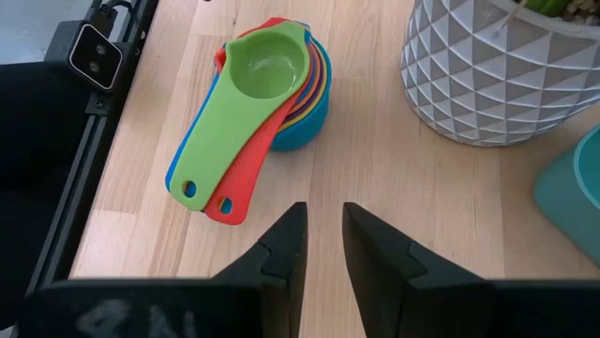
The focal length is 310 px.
left or right of the jaws: the teal basket located at (x=567, y=182)
=> Right
What's the camera depth reading for the teal basket located at (x=567, y=182)?
=> 17.3 centimeters
